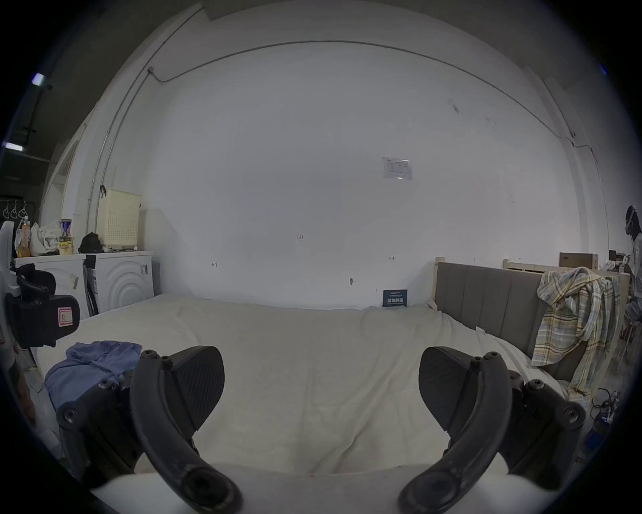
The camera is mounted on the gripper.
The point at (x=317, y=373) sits 50.0cm from the camera.
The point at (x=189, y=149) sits 125.0cm from the camera.
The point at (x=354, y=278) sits 122.6cm from the camera.
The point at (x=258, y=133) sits 122.2cm from the camera.
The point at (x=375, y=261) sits 122.0cm from the camera.
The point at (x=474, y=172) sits 116.6cm from the camera.
